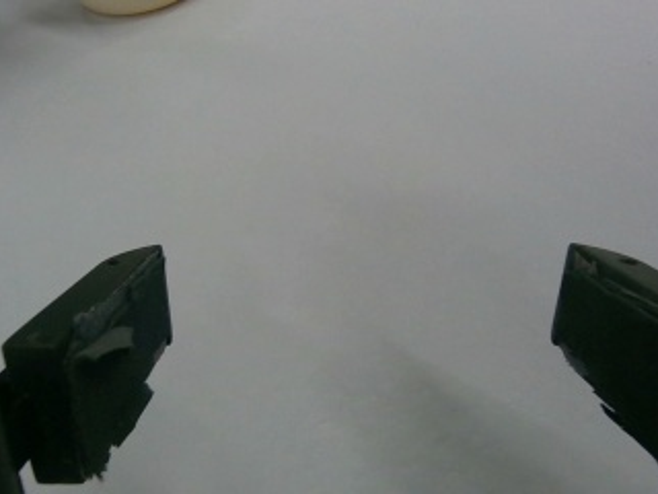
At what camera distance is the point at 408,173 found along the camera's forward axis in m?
0.188

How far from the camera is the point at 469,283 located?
0.154m

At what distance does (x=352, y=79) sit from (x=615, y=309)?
19.0 centimetres

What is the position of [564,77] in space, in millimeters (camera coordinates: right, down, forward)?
(113, -82, 217)

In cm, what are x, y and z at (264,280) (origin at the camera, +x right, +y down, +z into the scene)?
(-2.4, 1.2, 16.2)

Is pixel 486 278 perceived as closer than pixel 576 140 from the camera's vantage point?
Yes

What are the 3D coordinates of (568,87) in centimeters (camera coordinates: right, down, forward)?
(11.3, -7.5, 21.2)

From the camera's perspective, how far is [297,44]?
260mm

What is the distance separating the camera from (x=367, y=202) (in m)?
0.180

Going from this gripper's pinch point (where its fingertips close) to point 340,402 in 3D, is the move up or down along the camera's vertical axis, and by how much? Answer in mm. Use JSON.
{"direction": "down", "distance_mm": 40}

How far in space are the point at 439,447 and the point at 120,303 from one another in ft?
0.307

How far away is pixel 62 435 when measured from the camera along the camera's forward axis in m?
0.062

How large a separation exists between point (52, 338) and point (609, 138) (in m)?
0.211

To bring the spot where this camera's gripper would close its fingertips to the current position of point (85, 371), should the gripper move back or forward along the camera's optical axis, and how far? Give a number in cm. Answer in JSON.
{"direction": "back", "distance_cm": 4.8}

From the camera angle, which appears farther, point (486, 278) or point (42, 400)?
point (486, 278)

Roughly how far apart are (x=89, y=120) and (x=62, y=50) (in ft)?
0.305

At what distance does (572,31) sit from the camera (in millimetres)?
240

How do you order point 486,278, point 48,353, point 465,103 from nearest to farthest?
point 48,353 → point 486,278 → point 465,103

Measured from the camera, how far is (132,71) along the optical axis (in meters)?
0.261

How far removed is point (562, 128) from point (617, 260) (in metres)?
0.139

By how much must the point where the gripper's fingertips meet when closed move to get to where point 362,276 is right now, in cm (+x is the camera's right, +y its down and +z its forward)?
(0.6, 0.4, 4.7)

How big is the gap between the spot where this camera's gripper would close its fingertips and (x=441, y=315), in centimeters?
4.9

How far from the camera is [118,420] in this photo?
2.86 inches

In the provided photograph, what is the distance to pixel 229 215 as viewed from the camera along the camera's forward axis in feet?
0.603

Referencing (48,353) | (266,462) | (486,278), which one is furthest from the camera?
(486,278)

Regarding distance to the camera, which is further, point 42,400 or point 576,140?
point 576,140

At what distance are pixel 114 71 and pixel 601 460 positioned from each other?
29.5 cm
